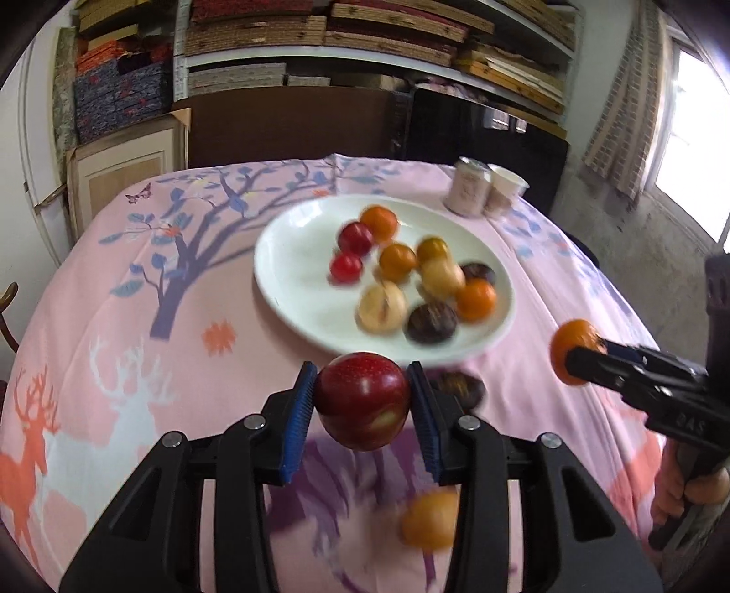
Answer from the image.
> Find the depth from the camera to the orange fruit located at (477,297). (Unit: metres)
The orange fruit located at (477,297) sits about 0.230 metres away.
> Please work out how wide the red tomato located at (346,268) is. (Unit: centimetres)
I'd estimate 3.1 centimetres.
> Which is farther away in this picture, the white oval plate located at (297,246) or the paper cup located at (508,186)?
The paper cup, I'd say.
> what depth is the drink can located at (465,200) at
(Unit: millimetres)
Roughly 414 millimetres from the viewpoint.
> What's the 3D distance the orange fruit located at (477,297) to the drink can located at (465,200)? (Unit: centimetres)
Somewhere around 25.3 centimetres.
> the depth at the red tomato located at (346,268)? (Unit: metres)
I'd say 0.252 metres.
